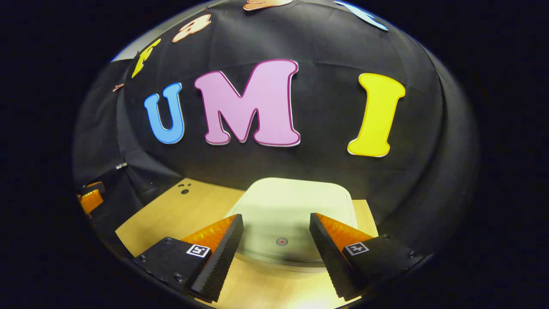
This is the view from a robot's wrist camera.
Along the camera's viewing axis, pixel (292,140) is 42.0 cm out.
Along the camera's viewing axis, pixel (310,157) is 44.5 cm out.
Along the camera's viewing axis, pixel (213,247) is 7.4 cm out.
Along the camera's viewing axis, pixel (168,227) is 38.7 cm out.
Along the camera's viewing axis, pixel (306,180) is 50.8 cm out.
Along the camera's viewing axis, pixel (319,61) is 26.3 cm out.
